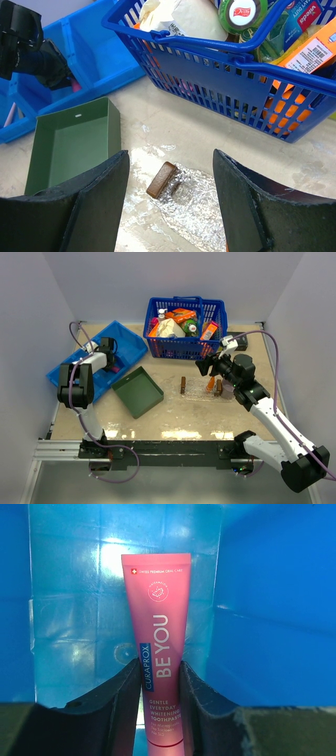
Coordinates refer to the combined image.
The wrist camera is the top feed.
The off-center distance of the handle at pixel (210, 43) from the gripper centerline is 4.5 cm to the right.
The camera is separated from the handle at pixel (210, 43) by 23.6 cm.
